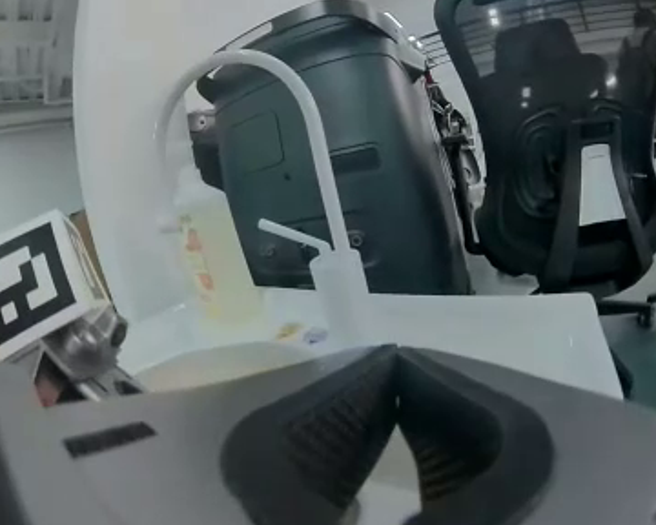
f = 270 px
<question>Is the spot at pixel 208,66 farther from the camera than the spot at pixel 228,48? (Y/N)</question>
<answer>N</answer>
<question>What distance is there between the spot at pixel 208,66 and the spot at pixel 492,108? Answer in meters.</question>
<answer>0.50 m</answer>
<question>What is the distance between the camera and the spot at pixel 500,104? Answer in meters.</question>
<answer>0.42 m</answer>
<question>Judging by depth only, is the spot at pixel 580,349 nearer to the viewer than the spot at pixel 642,144? (Y/N)</question>
<answer>Y</answer>
<question>Tell me the distance from the viewpoint to the spot at pixel 498,51. Answer in meters.</question>
<answer>0.36 m</answer>
<question>Give me the range from the camera to the spot at pixel 492,108. Answer in meters.</question>
<answer>0.43 m</answer>
